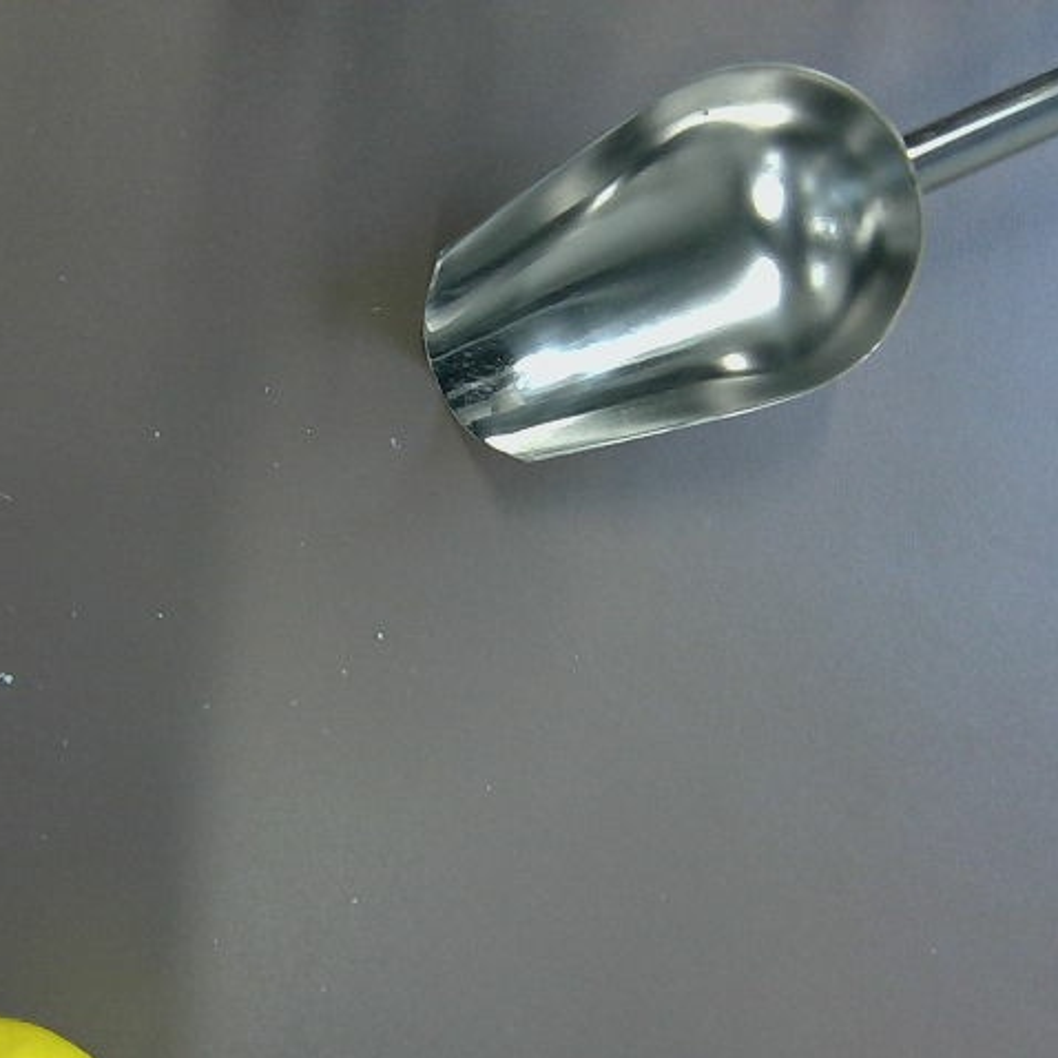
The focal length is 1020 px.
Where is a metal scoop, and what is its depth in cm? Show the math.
Position in the image: (680, 253)
Endpoints: (721, 72), (855, 363)
Apparent size = sqrt((855 - 721)**2 + (363 - 72)**2) = 320 px
Physical size ~ 9.4 cm
Distance = focal length * physical size / apparent size = 1020 * 9.4 / 320 = 30.0 cm
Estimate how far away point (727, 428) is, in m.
0.34
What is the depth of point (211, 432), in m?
0.33
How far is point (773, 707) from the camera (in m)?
0.34
